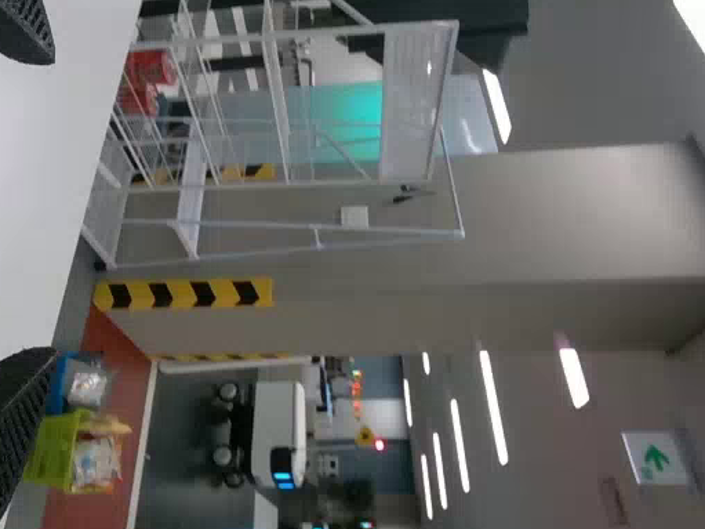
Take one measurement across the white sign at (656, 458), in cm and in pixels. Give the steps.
Real size ≈ 23.4 cm
Endpoints: (656, 433), (656, 485)
Size in the image = 485 - 433 = 52 px
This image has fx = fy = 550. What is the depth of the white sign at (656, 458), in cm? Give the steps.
Depth = focal length · real size / size in the image = 550 · 23.4 / 52 = 247.5 cm
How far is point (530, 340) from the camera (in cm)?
263.7
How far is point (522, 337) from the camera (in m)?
2.607
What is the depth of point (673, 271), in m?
2.093
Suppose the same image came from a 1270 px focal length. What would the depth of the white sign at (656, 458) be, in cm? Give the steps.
Depth = focal length · real size / size in the image = 1270 · 23.4 / 52 = 571.5 cm
